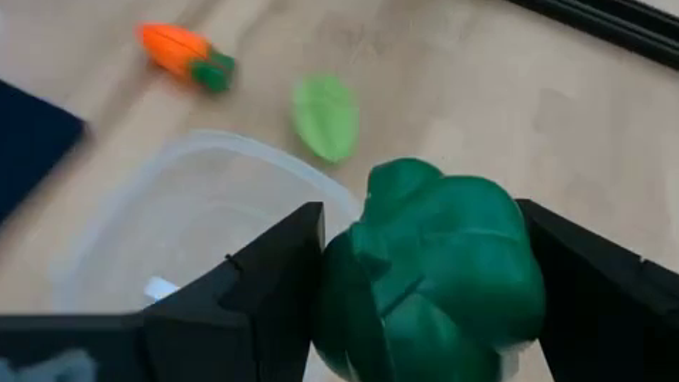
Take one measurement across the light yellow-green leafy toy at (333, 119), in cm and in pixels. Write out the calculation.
Physical span ≈ 5.3 cm
Opposite edges: (294, 119), (357, 119)
Span in pixels = 357 − 294 = 63 px
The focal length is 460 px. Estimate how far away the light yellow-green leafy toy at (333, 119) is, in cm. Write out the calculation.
Distance = focal length × physical span ÷ span in pixels = 460 × 5.3 ÷ 63 = 38.7 cm
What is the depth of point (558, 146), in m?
0.49
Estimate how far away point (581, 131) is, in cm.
50.9
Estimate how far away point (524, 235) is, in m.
0.09
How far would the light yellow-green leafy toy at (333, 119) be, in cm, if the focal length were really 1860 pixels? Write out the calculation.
Distance = focal length × physical span ÷ span in pixels = 1860 × 5.3 ÷ 63 = 156.5 cm
